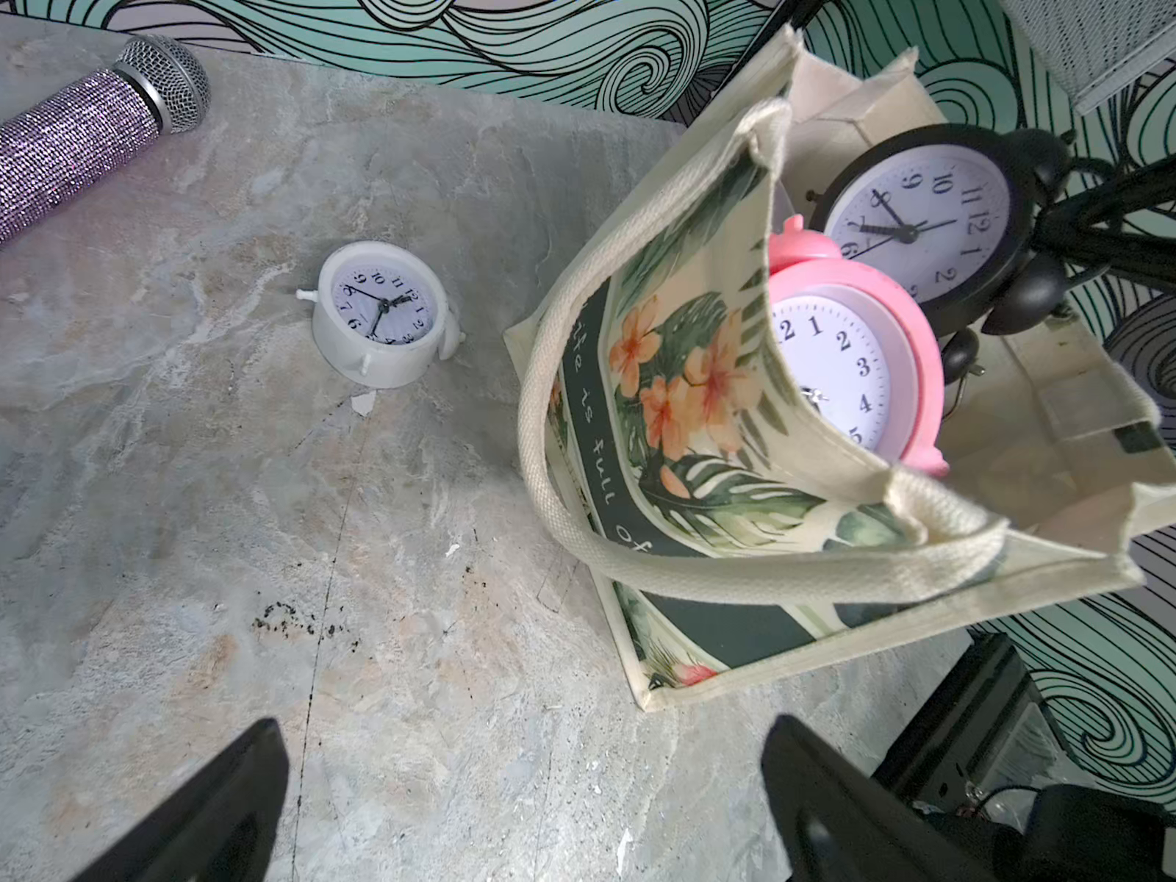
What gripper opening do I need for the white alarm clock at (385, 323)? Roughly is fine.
~9 cm
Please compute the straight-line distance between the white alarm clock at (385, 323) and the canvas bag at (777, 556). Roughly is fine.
~27 cm
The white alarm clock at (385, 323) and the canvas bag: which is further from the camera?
the white alarm clock
